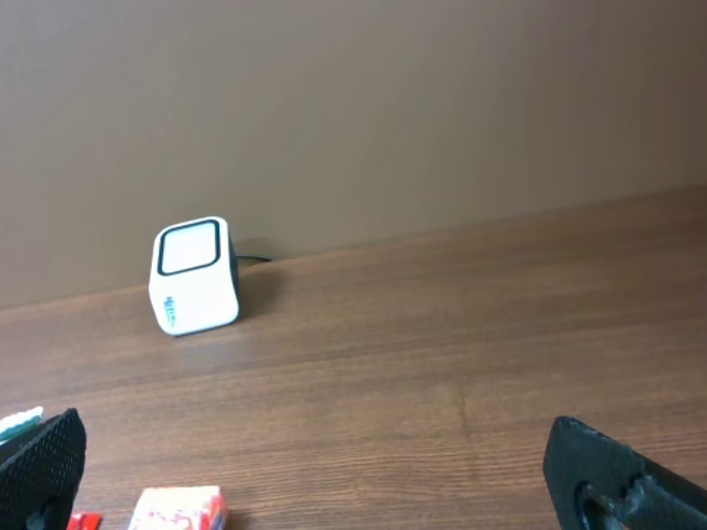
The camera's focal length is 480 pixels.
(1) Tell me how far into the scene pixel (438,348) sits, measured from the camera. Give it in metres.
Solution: Its depth is about 0.416 m.
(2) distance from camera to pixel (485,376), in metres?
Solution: The depth is 0.375 m.
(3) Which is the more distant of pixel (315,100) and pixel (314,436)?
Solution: Pixel (315,100) is the more distant one.
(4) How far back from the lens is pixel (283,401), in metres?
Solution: About 0.386 m.
